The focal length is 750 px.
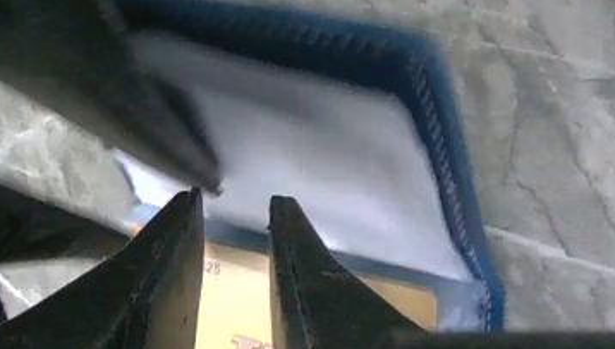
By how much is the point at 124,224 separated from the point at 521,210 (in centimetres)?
11.7

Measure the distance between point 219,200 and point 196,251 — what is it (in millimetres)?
45

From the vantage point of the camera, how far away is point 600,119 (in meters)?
0.150

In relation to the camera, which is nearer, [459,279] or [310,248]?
[310,248]

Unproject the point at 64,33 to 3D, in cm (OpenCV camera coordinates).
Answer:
(-3.8, -2.2, 11.4)

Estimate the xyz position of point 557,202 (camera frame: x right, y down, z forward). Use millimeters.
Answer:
(52, 5, 160)

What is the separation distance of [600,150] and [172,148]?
0.086m

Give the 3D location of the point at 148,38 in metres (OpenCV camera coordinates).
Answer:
(-0.032, -0.027, 0.147)

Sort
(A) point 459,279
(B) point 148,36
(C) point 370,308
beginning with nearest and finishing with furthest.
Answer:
(C) point 370,308, (B) point 148,36, (A) point 459,279

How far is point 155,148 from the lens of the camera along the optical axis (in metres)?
0.149

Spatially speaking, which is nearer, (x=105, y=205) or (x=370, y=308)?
(x=370, y=308)

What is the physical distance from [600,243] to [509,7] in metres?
0.052

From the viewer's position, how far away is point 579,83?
0.490ft

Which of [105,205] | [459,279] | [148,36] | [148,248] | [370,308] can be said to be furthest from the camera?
[105,205]

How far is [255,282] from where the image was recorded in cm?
18.3

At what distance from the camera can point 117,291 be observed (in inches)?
3.66

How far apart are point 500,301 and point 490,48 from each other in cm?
5.7

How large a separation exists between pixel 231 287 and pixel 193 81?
0.194ft

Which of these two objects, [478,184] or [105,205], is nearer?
[478,184]

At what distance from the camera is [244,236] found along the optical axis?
0.610 ft

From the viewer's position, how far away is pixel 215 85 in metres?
0.150

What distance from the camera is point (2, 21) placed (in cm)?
10.4

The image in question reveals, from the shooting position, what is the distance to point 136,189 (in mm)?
208
